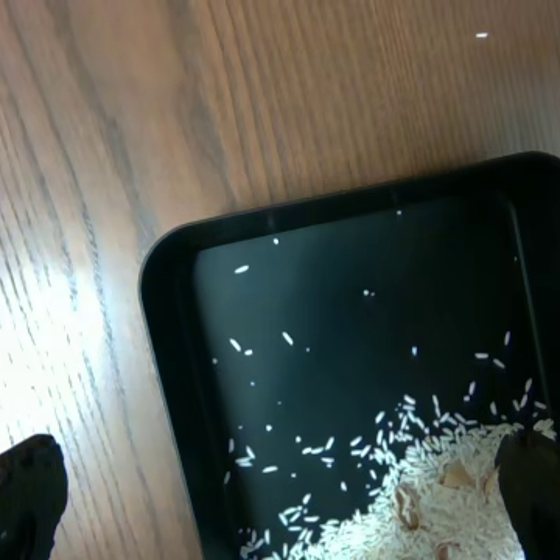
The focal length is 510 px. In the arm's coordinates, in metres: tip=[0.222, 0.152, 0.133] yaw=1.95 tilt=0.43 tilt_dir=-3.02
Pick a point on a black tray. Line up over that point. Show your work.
Black tray: at (167, 311)
Spot straight below the gripper: (241, 340)
Offset right in the picture: about -0.033 m
Offset up in the picture: about 0.014 m
Picture right, in the arm's axes = (cos(yaw), sin(yaw)) = (cos(1.95), sin(1.95)) = (-0.370, 0.929)
Picture up, in the arm's axes = (-sin(yaw), cos(yaw)) = (-0.929, -0.370)
Move = offset right * picture right + offset up * picture up = -0.033 * (-0.370, 0.929) + 0.014 * (-0.929, -0.370) = (-0.001, -0.036) m
Target = tip + move = (0.222, 0.152) + (-0.001, -0.036) = (0.221, 0.116) m
Distance to move = sqrt((-0.001)^2 + (-0.036)^2) = 0.036 m
Lined up already (within 0.02 m)? 0.036 >= 0.02, so no
